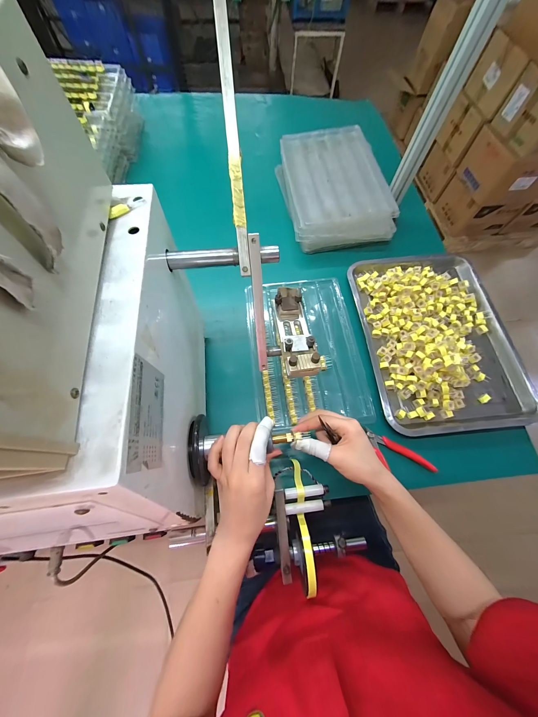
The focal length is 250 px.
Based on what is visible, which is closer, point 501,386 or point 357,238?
point 501,386

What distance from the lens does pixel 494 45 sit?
1080 mm

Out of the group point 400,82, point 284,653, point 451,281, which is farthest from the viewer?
point 400,82

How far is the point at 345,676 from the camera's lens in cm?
21.0

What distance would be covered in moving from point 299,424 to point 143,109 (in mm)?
1160

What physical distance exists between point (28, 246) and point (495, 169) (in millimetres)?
1764

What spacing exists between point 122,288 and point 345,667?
1.229 ft

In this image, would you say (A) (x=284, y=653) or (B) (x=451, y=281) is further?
(B) (x=451, y=281)

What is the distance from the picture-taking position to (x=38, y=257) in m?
0.137

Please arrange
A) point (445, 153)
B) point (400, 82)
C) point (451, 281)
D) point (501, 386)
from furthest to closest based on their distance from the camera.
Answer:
point (400, 82) > point (445, 153) > point (451, 281) > point (501, 386)

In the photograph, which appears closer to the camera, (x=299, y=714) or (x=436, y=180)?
(x=299, y=714)

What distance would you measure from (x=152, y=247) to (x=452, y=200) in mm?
1804

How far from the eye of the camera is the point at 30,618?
0.890m

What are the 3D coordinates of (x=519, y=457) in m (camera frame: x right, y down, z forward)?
(0.453, 0.180, 0.451)

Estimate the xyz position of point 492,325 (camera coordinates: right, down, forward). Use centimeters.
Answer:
(45.5, -6.7, 50.8)

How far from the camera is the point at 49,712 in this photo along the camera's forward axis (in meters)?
0.824

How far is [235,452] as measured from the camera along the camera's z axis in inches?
11.78

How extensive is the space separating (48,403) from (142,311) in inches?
3.62

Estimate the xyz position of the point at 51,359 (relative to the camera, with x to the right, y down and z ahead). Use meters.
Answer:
(-0.122, 0.000, 0.140)

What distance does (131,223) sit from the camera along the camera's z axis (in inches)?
9.20

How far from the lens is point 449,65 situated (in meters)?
0.399

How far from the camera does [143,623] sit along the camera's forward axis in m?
0.977

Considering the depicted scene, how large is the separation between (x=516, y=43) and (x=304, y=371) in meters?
1.813
